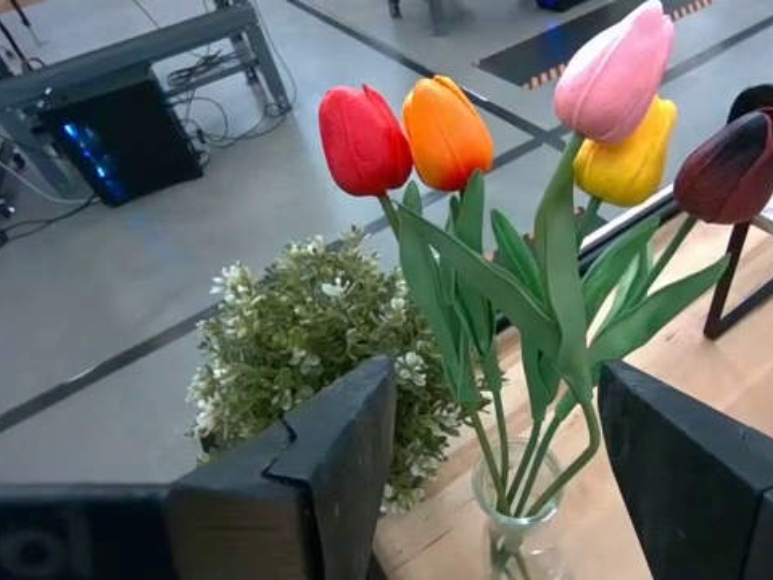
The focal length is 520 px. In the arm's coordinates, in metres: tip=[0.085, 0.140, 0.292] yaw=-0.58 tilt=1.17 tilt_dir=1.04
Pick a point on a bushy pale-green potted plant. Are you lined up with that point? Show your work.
Bushy pale-green potted plant: pixel (295, 348)
Going straight down, the gripper lands: below the picture
Gap right in the picture ≈ -0.103 m
Gap up in the picture ≈ 0.104 m
Picture right, in the arm's axes = (cos(yaw), sin(yaw)) = (cos(-0.58), sin(-0.58)) = (0.836, -0.548)
Picture up, in the arm's axes = (-sin(yaw), cos(yaw)) = (0.548, 0.836)
Move = gap right × picture right + gap up × picture up = -0.103 × (0.836, -0.548) + 0.104 × (0.548, 0.836) = (-0.029, 0.143) m
New position = tip + move = (0.085, 0.140) + (-0.029, 0.143) = (0.056, 0.283) m
Length of the move = √((-0.029)² + 0.143²) = 0.146 m
Lined up (within 0.02 m)? 0.146 ≥ 0.02, so no
